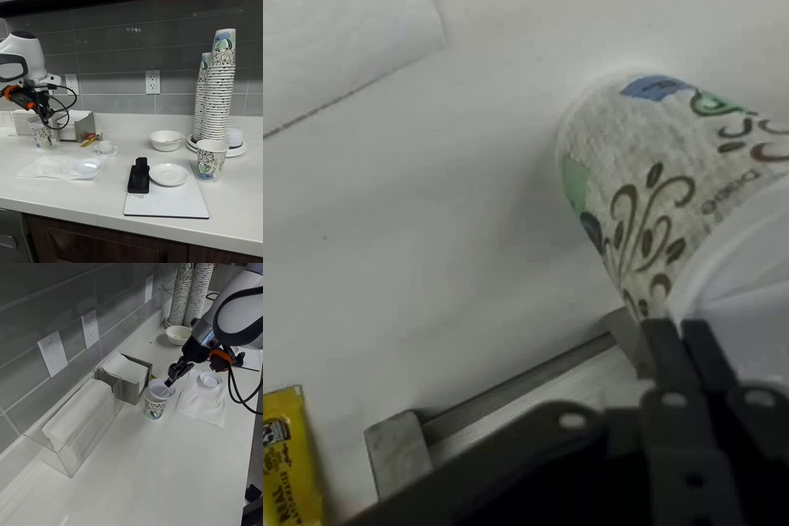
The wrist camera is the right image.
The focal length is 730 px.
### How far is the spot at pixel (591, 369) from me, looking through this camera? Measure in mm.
The spot at pixel (591, 369) sits about 322 mm away.

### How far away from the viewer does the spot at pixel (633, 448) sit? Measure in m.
Looks like 0.121 m.

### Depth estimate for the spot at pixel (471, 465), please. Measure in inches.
The depth is 4.2 in.

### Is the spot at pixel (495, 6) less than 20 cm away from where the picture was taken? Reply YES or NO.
NO

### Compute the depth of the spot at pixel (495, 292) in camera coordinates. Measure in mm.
300 mm.

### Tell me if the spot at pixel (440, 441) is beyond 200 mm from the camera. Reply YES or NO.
YES

